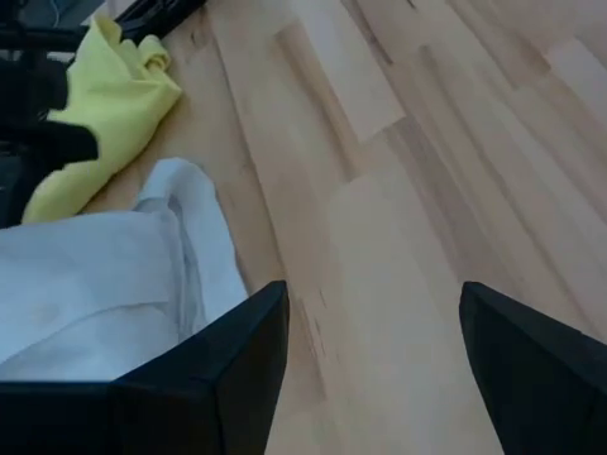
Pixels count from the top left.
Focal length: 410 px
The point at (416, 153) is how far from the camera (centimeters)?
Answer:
29.3
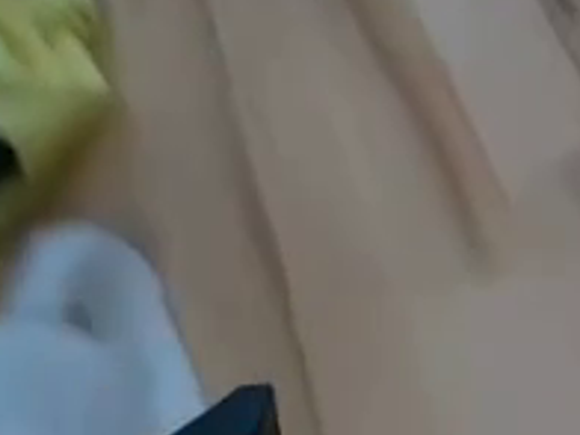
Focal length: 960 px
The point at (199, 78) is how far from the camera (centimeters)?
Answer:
46.9
